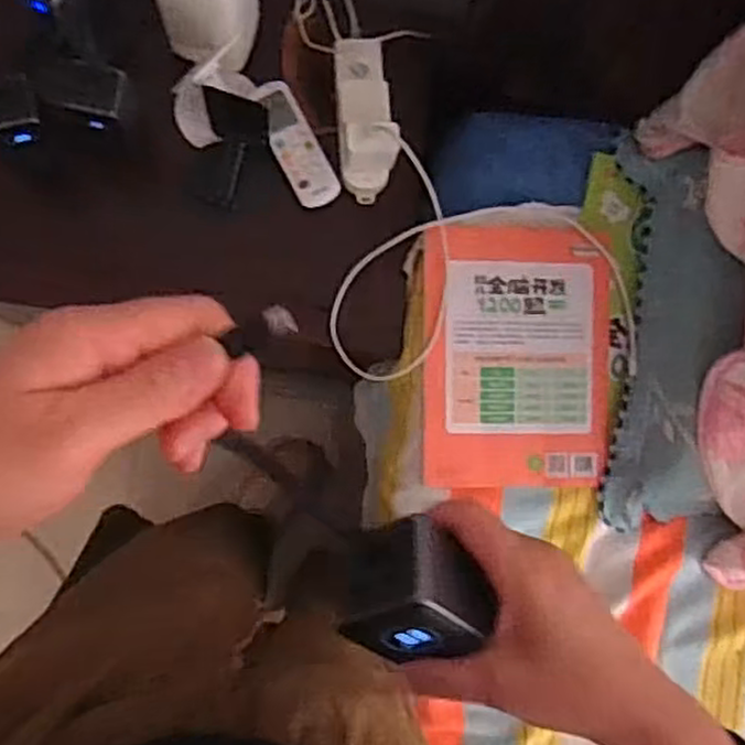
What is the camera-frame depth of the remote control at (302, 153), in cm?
87.1
